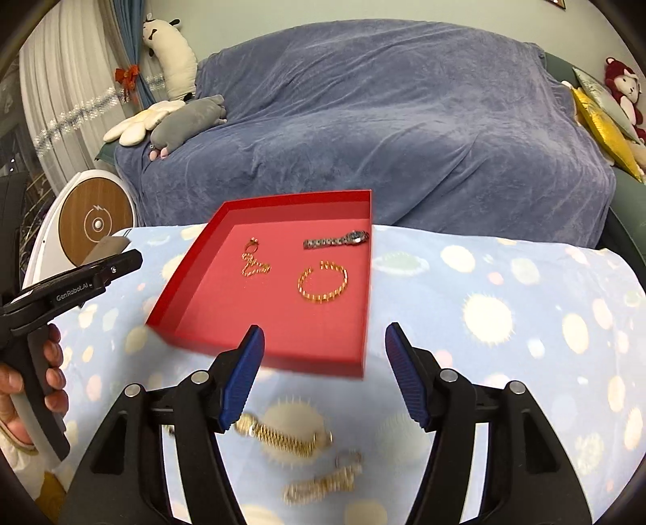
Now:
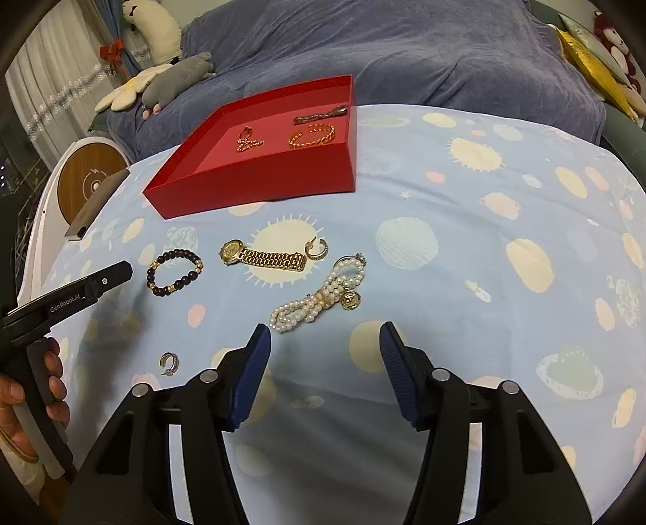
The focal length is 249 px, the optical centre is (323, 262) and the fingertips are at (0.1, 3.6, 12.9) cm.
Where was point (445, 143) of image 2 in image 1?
[461, 303]
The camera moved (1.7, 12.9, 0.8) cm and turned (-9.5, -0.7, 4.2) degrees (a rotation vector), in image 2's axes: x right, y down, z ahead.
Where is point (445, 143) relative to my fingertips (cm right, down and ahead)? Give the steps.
In image 1: (461, 303)
Lens distortion: too large to triangulate
Depth: about 23.7 cm
Right of the camera: about 14.1 cm
Down from the camera: about -13.6 cm
From the fingertips = (right, down, depth) - fingertips = (14.1, -13.6, 23.7) - (0.1, 3.6, 12.9) = (14.0, -17.2, 10.8) cm
Between the fingers? no
